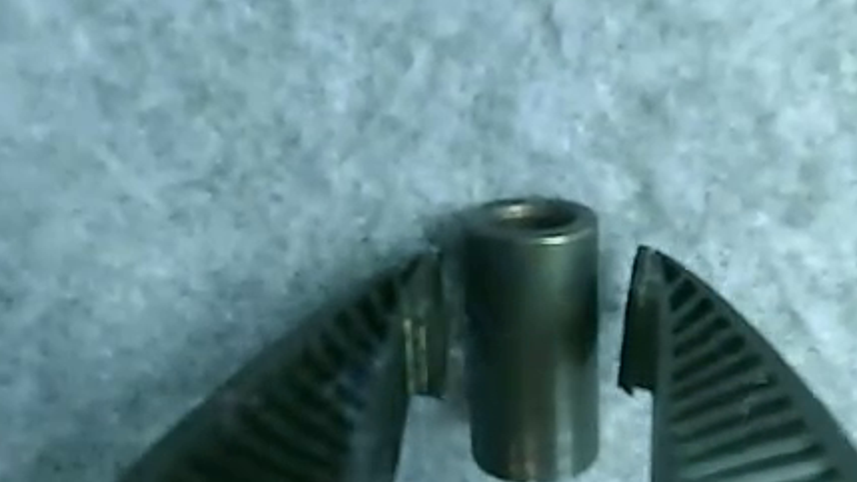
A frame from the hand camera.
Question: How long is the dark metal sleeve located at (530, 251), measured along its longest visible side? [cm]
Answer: 3.6 cm

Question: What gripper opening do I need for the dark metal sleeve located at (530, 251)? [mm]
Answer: 16 mm

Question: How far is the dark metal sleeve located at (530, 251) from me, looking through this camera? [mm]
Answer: 109 mm

